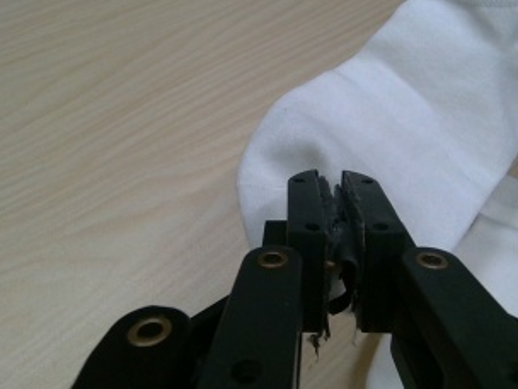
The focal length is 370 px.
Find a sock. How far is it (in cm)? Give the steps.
Position in the image: (472, 72)
Endpoints: (361, 52), (481, 202)
Size in pixels = √((481 − 361)² + (202 − 52)²) = 192 px
True size ≈ 7.7 cm
Distance = focal length × true size ÷ size in pixels = 370 × 7.7 ÷ 192 = 14.8 cm
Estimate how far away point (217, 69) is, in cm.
24.3
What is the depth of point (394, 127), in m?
0.139
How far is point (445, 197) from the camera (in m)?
0.128
